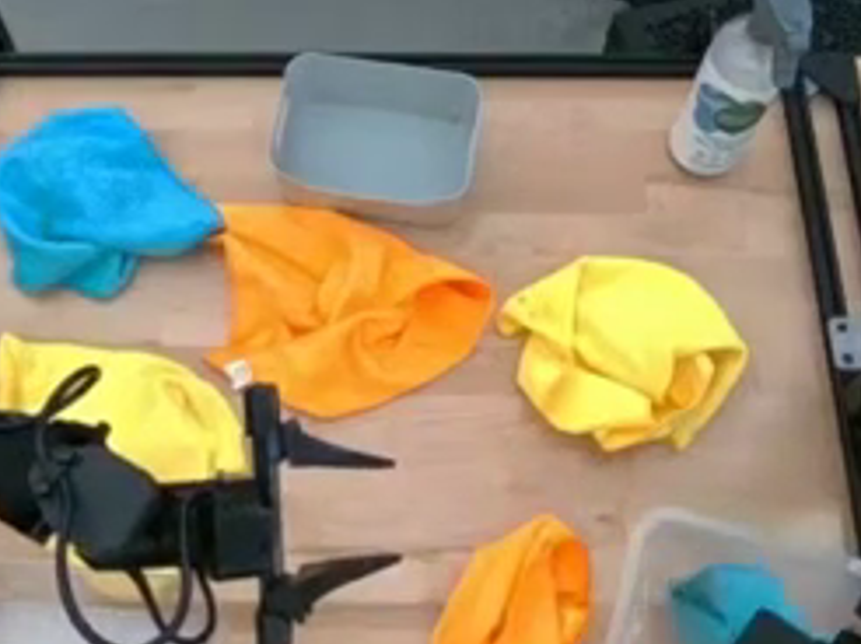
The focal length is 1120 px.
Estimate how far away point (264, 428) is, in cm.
72.5
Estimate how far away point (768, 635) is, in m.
0.730
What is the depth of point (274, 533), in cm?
74.7
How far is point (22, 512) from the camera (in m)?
0.731
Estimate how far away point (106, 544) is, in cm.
65.8
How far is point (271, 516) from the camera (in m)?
0.746
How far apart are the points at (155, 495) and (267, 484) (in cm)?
7.4
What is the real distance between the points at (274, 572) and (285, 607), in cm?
2.6
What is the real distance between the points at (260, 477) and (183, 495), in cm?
5.3
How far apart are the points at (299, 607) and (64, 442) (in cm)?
19.1
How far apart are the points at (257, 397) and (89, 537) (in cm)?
13.8
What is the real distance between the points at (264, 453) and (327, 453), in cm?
4.3
